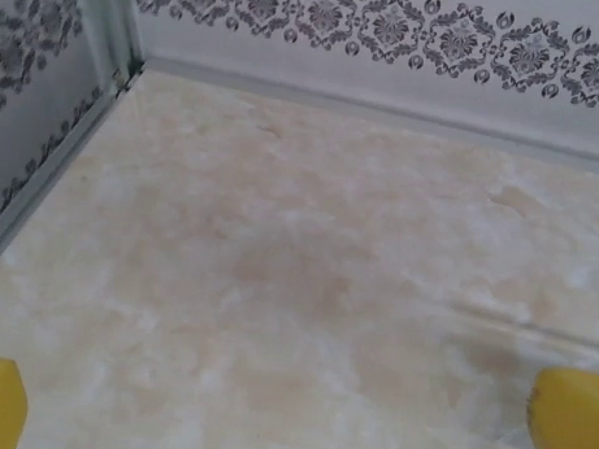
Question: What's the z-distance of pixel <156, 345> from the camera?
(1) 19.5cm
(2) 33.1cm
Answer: (2) 33.1cm

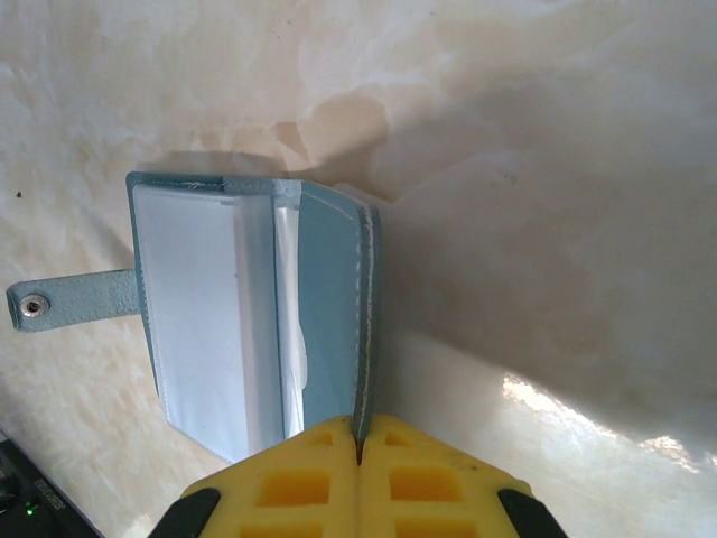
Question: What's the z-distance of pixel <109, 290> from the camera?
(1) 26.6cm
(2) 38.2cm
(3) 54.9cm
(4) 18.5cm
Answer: (4) 18.5cm

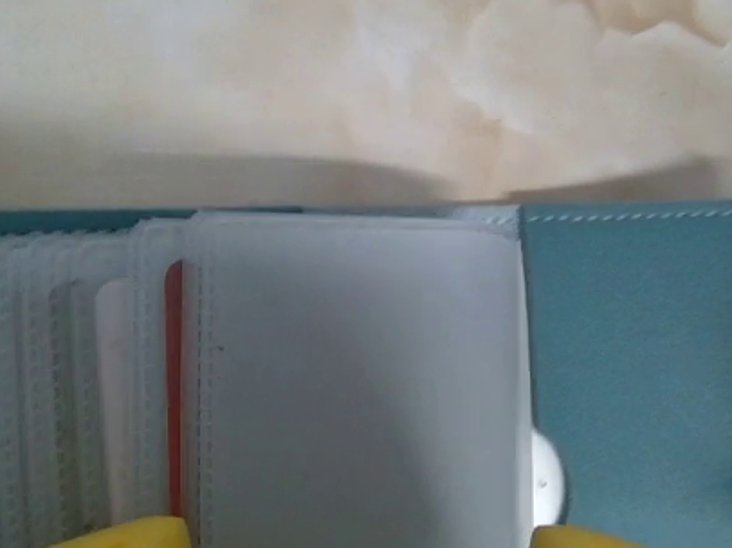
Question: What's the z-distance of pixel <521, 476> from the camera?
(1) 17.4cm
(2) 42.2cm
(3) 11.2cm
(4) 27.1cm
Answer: (3) 11.2cm

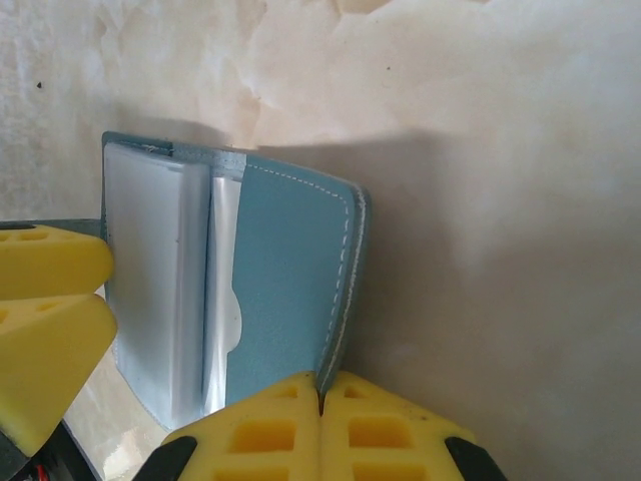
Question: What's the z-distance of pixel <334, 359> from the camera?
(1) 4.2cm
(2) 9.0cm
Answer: (2) 9.0cm

